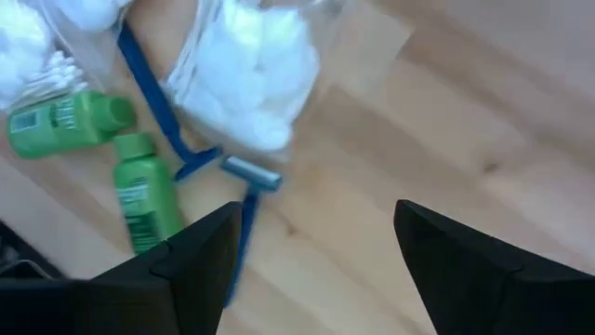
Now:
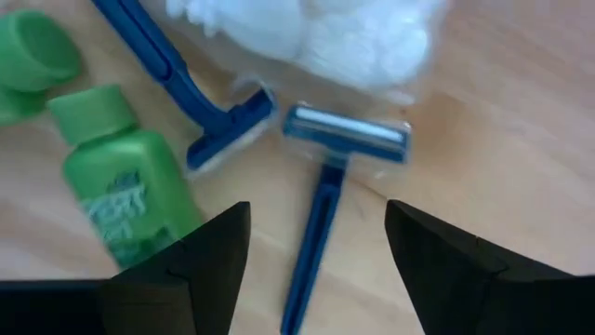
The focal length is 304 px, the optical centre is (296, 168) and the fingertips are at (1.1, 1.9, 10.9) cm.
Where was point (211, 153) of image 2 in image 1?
[185, 174]
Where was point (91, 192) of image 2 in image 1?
[122, 185]
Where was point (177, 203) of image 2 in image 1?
[164, 199]
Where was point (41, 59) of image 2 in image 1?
[116, 117]
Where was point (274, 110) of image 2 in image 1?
[218, 156]
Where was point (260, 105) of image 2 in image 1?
[211, 152]
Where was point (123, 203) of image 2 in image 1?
[136, 193]
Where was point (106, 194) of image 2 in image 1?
[128, 187]
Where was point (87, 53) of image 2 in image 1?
[138, 116]
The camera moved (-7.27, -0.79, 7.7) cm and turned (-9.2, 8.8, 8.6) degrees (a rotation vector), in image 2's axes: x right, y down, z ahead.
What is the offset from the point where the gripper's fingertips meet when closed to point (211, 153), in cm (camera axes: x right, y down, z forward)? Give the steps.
Match in image 1: (185, 174)
Lens distortion: small
Without the rotation = (185, 174) rotated by (9.2, -8.8, -8.6) degrees = (126, 145)
Shift in x = 126 - 211 = -85 px
Pixels from centre = 126 - 296 = -170 px
Depth = (focal length * move right - pixels from centre * move ahead) / shift = (304 * (-7.27) - (-170) * 7.7) / (-85) = (-2210.08 - (-1309)) / (-85) = -901.08 / (-85) = 10.6 cm
Right of the camera = (x - centre x) * depth / focal length = (211 - 296) * 10.6 / 304 = -3.0 cm
Down from the camera = (y - centre y) * depth / focal length = (153 - 168) * 10.6 / 304 = -0.5 cm
Offset = (right, down, depth) - fingertips = (-3.0, -0.5, 10.6) - (1.1, 1.9, 10.9) = (-4.1, -2.4, -0.3) cm
Between the fingers? no
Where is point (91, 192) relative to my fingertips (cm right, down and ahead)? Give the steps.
Match in image 1: (122, 185)
Lens distortion: small
Without the rotation = (122, 185) rotated by (9.2, -8.8, -8.6) degrees = (56, 168)
Shift in x = 56 - 91 = -35 px
Pixels from centre = 56 - 296 = -240 px
Depth = (focal length * move right - pixels from centre * move ahead) / shift = (304 * (-7.27) - (-240) * 7.7) / (-35) = (-2210.08 - (-1848)) / (-35) = -362.08 / (-35) = 10.3 cm
Right of the camera = (x - centre x) * depth / focal length = (91 - 296) * 10.3 / 304 = -6.9 cm
Down from the camera = (y - centre y) * depth / focal length = (192 - 168) * 10.3 / 304 = 0.8 cm
Offset = (right, down, depth) - fingertips = (-6.9, 0.8, 10.3) - (1.1, 1.9, 10.9) = (-8.0, -1.1, -0.6) cm
Between the fingers? no
